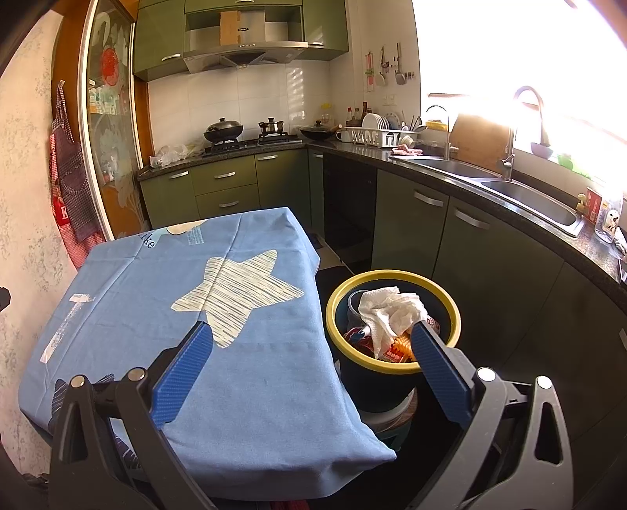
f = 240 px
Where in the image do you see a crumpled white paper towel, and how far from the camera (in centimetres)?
(392, 310), 37.4 centimeters
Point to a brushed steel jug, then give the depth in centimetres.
Not visible
